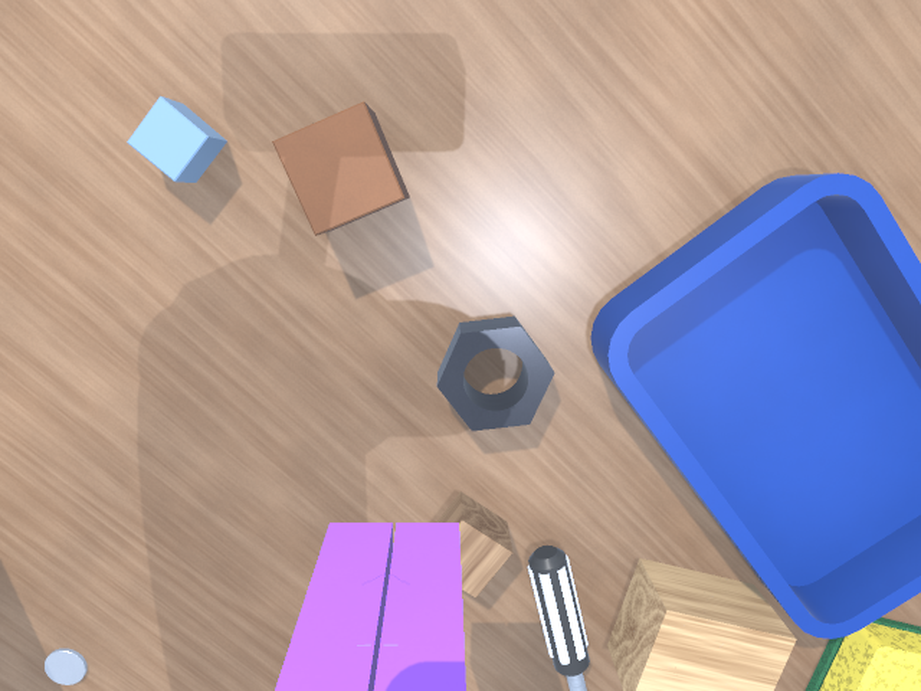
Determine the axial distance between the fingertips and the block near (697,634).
Approx. 83 millimetres.
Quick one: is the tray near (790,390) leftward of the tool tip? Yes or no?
No
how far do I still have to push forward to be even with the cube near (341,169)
About 91 millimetres along the axis.
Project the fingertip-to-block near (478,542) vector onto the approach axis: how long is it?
It's 95 millimetres.
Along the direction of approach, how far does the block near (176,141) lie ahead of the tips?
Estimated 105 millimetres.
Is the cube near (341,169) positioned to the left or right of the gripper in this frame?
Left, as far as I can tell.
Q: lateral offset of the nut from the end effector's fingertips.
From here, 36 millimetres to the right.
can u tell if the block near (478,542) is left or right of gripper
The answer is right.
